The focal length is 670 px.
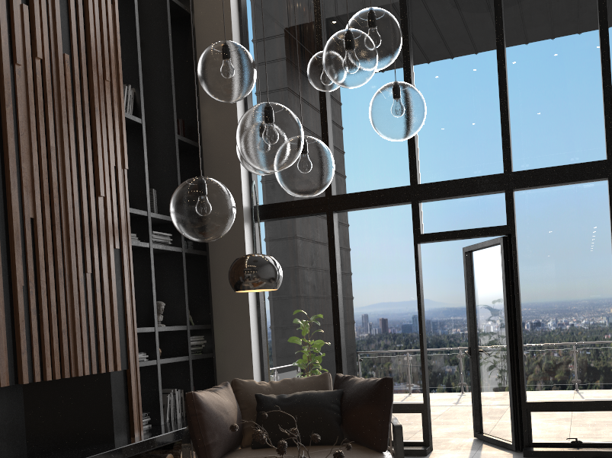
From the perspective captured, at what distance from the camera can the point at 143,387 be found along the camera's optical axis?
5.88 m

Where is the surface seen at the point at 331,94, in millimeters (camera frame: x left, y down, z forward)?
(-263, -1311, 6859)

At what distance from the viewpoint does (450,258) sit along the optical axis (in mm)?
23671

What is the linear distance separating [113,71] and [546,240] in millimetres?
3900

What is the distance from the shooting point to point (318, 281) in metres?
6.70

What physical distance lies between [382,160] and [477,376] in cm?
236

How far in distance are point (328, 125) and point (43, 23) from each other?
2.73 metres

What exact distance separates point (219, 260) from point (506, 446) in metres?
3.34

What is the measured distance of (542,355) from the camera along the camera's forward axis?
5782 millimetres

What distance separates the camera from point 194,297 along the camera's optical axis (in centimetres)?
688

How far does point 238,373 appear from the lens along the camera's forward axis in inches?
261

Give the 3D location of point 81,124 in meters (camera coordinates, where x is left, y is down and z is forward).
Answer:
(1.65, -0.75, 5.16)

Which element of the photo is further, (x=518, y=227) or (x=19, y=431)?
(x=518, y=227)

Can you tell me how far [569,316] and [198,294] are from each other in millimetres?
3606

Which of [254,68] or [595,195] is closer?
[254,68]

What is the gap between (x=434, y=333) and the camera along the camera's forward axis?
23.5 meters

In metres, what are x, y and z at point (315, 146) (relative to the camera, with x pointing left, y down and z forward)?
(-0.04, -0.31, 2.61)

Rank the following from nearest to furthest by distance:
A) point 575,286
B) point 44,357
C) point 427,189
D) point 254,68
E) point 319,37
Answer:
point 254,68 < point 44,357 < point 575,286 < point 427,189 < point 319,37

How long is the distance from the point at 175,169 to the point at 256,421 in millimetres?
2852

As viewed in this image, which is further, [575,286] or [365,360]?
[365,360]

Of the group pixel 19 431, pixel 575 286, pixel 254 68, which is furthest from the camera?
pixel 575 286

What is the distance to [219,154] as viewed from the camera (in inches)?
275

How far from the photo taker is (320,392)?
4.72 m
